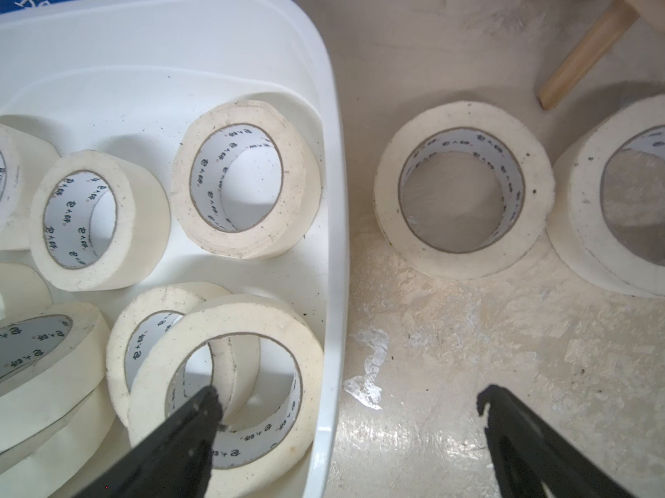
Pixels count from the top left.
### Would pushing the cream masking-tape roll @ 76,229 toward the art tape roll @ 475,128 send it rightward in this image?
yes

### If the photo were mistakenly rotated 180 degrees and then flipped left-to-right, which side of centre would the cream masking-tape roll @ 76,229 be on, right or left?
left

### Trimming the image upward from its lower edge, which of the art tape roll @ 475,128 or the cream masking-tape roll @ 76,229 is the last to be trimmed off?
the art tape roll

